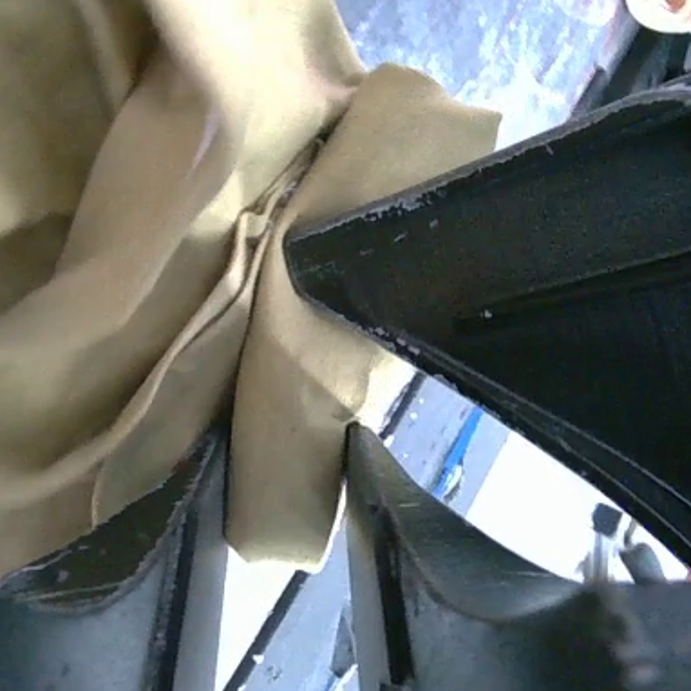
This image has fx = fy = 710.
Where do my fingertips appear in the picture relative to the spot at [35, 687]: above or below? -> above
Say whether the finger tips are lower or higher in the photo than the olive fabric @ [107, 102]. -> lower
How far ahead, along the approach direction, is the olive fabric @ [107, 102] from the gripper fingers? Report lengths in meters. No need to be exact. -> 0.01
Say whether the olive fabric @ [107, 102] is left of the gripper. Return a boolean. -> true
